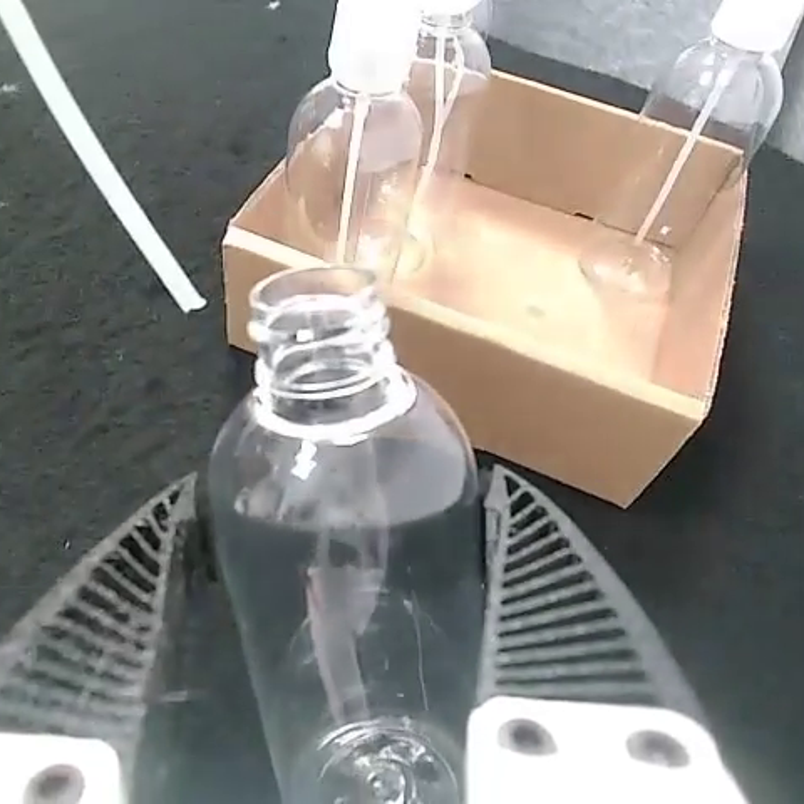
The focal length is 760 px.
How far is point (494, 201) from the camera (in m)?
0.344
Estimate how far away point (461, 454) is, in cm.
11.9
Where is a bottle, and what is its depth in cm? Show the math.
Location: (347, 511)
Edges: (216, 538), (482, 533)
Size in pixels = √((482 − 216)² + (538 − 533)²) = 266 px
Real size ≈ 4.1 cm
Depth = focal length × real size / size in pixels = 760 × 4.1 / 266 = 11.7 cm
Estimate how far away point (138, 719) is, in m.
0.085
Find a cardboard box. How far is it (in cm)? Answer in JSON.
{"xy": [533, 355], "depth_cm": 22.9}
